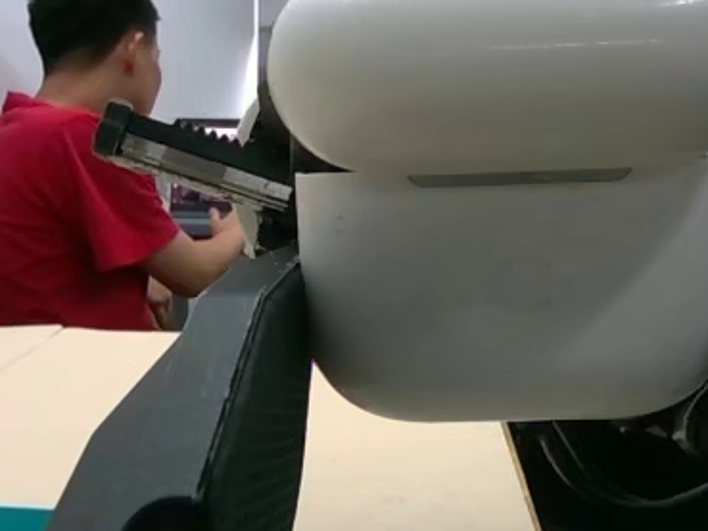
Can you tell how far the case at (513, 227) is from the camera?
about 0.084 meters

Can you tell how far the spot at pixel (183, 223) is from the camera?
about 1.176 meters

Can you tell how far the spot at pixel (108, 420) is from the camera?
about 0.068 meters

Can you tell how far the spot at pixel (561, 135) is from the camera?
about 0.075 meters

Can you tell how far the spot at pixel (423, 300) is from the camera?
about 0.087 meters

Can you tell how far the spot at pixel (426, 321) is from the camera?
about 0.088 meters

